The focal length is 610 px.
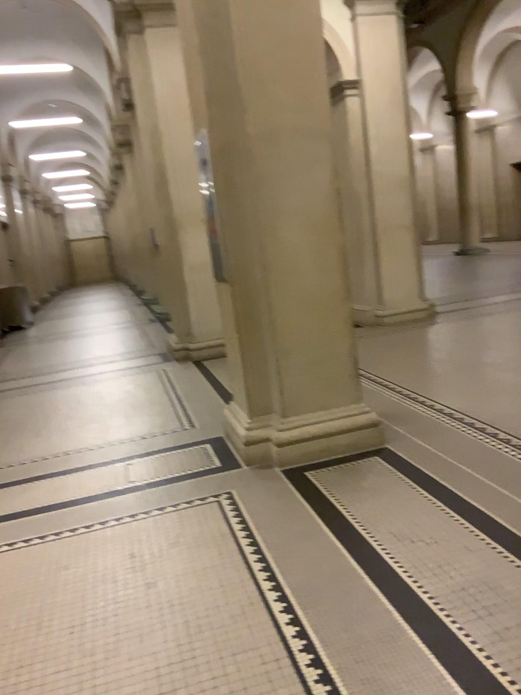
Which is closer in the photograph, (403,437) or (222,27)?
(222,27)

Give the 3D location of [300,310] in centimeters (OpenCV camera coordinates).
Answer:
(24, -23, 376)

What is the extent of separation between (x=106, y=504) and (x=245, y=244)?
1744 mm

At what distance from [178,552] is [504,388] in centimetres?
289

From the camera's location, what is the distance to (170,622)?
2.36 metres

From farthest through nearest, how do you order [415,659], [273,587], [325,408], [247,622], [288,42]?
[325,408] > [288,42] > [273,587] > [247,622] > [415,659]

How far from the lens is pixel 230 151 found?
3630 mm

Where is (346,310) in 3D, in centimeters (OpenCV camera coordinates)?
(54, -23, 387)

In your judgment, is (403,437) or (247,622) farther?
(403,437)

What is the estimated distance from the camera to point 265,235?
3.67 meters

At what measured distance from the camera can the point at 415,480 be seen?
3339 mm

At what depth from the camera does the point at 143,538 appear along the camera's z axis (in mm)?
3078

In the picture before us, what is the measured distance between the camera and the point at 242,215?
12.1 feet

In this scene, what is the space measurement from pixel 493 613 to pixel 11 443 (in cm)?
400

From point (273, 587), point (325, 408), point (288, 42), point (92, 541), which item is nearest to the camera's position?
point (273, 587)

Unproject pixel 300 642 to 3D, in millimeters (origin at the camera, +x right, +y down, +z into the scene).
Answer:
(138, 1031, 2147)

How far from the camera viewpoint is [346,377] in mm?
3901

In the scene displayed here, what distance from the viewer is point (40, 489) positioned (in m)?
3.93

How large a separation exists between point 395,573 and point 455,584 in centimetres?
24

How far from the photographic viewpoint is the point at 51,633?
2398mm

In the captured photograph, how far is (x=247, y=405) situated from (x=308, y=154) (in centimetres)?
163

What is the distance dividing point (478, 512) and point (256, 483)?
1.28 meters

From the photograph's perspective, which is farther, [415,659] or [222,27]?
[222,27]
